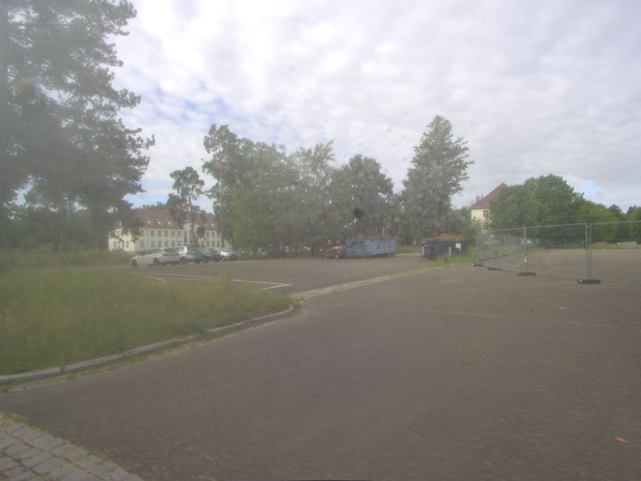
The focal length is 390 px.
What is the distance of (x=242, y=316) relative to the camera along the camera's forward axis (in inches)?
310

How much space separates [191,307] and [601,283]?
13.1 m

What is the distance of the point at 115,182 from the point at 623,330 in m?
21.6

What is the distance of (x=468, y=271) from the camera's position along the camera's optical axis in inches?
796

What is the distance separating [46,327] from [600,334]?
8.94 m

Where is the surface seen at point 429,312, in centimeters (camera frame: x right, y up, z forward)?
(239, -151, 857)

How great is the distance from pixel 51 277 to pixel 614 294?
1412cm

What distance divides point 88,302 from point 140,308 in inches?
34.6

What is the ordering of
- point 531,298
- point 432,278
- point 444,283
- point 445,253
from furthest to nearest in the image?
point 445,253 > point 432,278 > point 444,283 > point 531,298

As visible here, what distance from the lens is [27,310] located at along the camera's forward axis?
7083 millimetres

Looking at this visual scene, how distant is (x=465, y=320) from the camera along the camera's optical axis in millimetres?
7480

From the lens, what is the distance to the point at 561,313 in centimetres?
826

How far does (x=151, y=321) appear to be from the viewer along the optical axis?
264 inches

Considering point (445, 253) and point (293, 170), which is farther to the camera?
point (293, 170)

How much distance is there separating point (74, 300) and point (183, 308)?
7.27 ft

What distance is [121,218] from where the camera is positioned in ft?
149

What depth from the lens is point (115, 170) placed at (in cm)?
2142

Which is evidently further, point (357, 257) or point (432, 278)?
point (357, 257)

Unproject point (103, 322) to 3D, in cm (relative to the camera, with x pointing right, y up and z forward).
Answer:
(-358, -130, 651)

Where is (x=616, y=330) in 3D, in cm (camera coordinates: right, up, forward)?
(511, -149, 669)

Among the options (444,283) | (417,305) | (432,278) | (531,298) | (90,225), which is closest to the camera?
(417,305)

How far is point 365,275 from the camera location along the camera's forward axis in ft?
61.2

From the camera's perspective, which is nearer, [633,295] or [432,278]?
[633,295]
